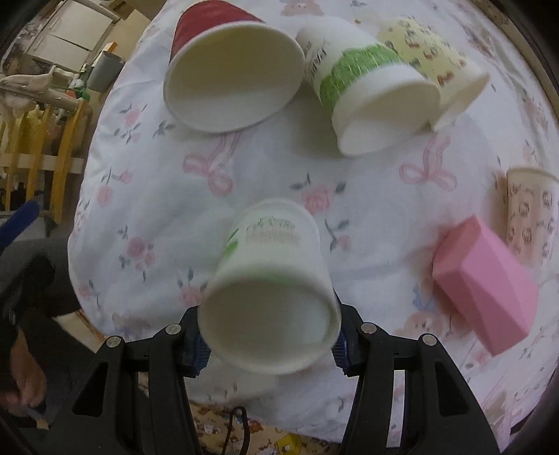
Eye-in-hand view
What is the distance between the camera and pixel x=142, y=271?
Approx. 0.17 m.

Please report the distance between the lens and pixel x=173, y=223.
Approx. 0.16 m.

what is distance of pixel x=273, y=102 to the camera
Approx. 0.13 m.

